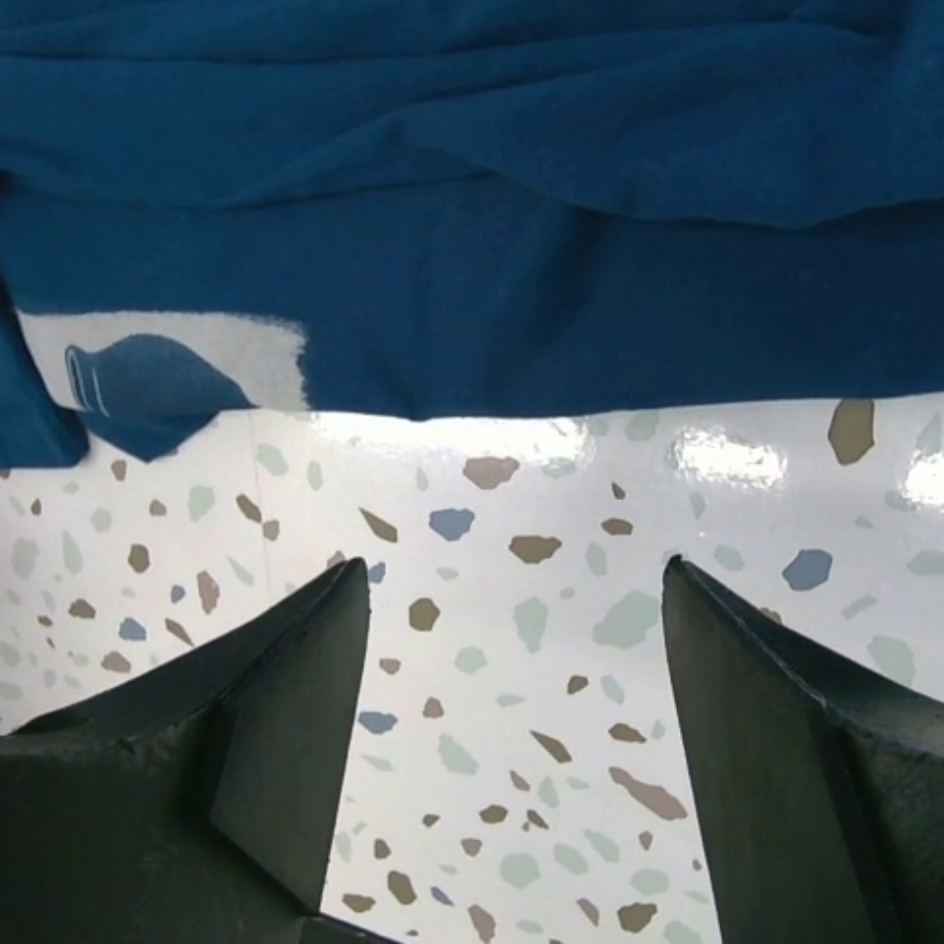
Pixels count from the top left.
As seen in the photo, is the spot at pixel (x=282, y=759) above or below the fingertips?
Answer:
The spot at pixel (x=282, y=759) appears below the fingertips in the photo.
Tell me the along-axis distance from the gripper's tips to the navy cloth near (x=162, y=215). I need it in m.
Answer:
0.154 metres or so.
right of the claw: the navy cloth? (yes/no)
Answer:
no
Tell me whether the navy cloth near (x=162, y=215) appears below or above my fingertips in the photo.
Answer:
The navy cloth near (x=162, y=215) appears above the fingertips in the photo.
